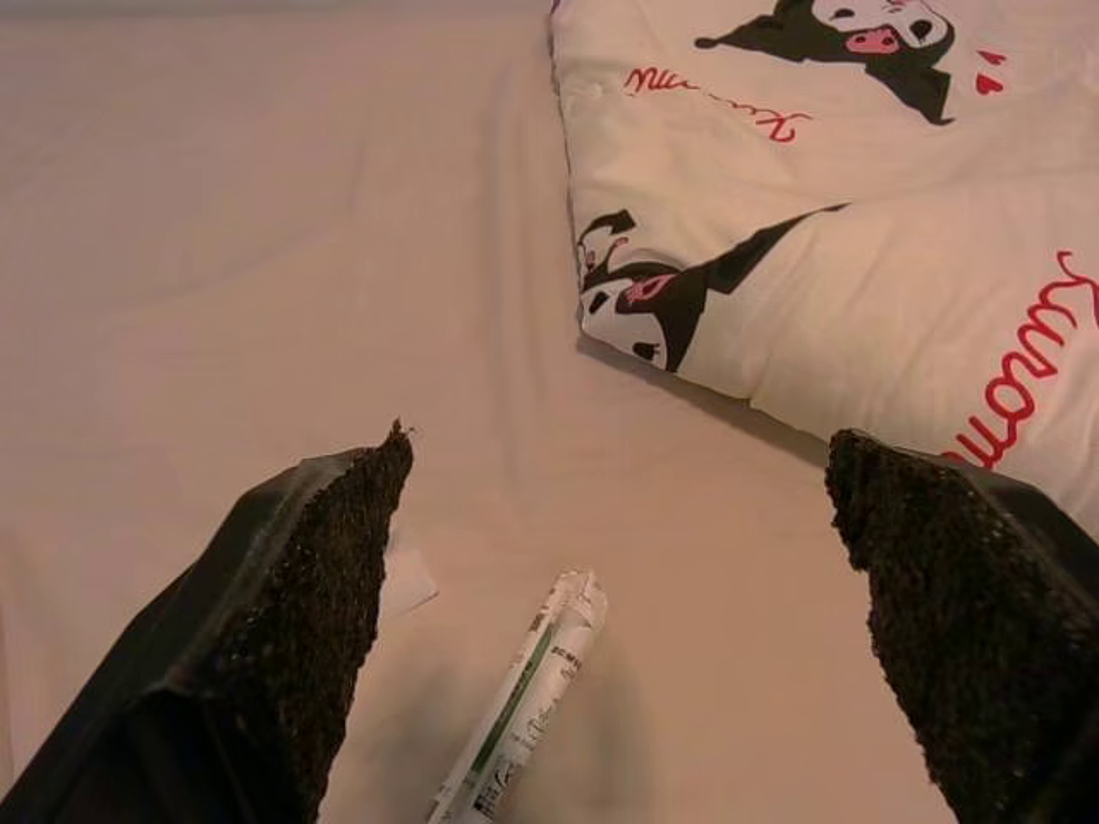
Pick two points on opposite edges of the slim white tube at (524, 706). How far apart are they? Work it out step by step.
Physical size ≈ 2.5 cm
Opposite edges: (498, 692), (546, 718)
Apparent size = √((546 - 498)² + (718 - 692)²) = 55 px
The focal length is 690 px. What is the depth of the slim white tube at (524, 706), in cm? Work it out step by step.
Distance from the camera = focal length × physical size / apparent size = 690 × 2.5 / 55 = 31.4 cm
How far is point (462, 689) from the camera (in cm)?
32.2
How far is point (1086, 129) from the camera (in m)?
0.505
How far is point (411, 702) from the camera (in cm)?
31.9
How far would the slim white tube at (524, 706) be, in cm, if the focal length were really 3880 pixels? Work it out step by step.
Distance from the camera = focal length × physical size / apparent size = 3880 × 2.5 / 55 = 176.4 cm
